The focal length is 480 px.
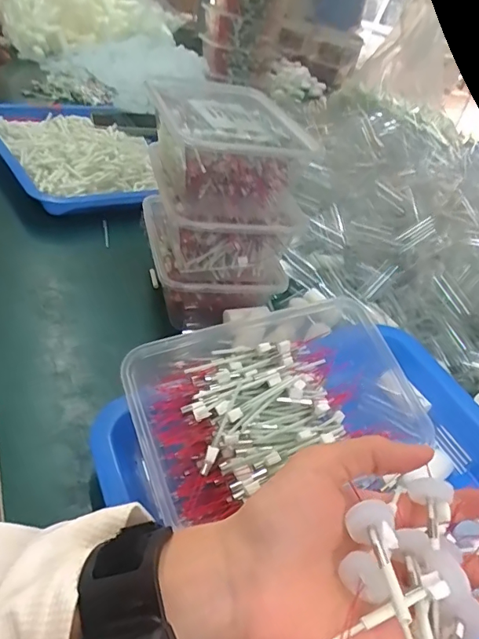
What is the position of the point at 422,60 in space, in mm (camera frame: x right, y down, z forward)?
(417, -592, 1087)

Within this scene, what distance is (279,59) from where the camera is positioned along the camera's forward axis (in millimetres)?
1550

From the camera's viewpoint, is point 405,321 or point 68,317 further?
point 405,321

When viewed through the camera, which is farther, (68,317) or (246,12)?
(246,12)

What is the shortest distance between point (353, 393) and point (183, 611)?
0.19 meters

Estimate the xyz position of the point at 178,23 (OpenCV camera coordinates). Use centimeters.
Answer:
(-16.1, -78.5, 126.2)

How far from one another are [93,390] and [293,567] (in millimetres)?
228

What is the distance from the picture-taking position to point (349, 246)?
1.886 ft

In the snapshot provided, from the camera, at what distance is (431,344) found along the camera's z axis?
1.570ft

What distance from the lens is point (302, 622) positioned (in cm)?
18.8

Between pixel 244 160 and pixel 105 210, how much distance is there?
0.869 ft

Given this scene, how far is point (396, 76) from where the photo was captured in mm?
1091

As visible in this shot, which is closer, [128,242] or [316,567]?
[316,567]

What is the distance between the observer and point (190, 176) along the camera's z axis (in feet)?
1.26

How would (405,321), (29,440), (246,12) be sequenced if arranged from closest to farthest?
(29,440) → (405,321) → (246,12)

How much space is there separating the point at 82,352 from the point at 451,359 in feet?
1.14

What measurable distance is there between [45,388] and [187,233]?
0.17 metres

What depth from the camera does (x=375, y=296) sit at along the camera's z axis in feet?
1.69

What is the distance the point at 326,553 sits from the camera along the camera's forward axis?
0.20 metres

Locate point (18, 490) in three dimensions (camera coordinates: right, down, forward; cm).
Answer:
(-13.9, 10.7, 29.9)

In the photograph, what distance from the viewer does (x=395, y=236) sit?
1.802 feet

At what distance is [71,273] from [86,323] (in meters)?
0.07

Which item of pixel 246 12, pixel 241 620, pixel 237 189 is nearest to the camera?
pixel 241 620
